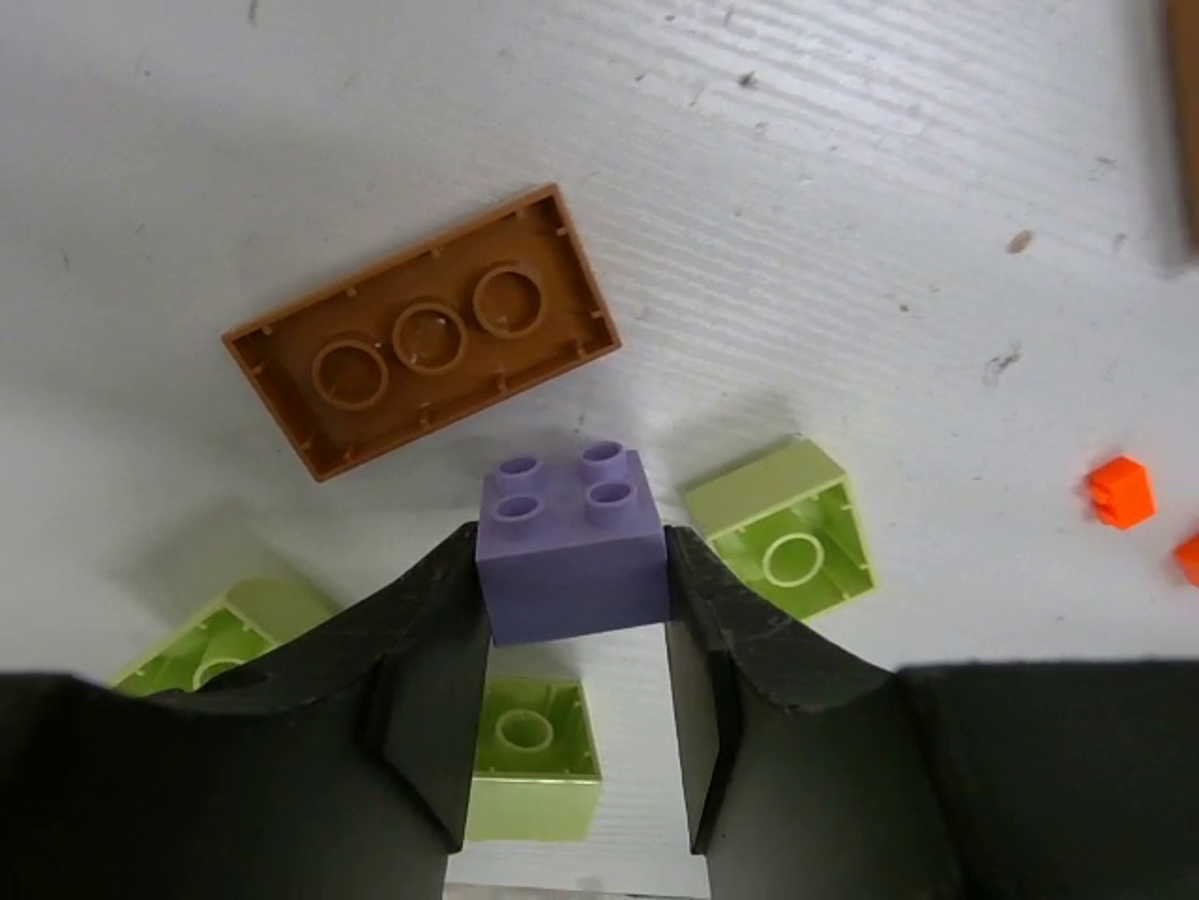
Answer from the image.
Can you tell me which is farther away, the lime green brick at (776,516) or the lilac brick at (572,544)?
The lime green brick.
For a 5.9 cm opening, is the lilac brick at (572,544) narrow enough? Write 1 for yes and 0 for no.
1
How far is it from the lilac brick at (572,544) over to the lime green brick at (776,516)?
5.0 cm.
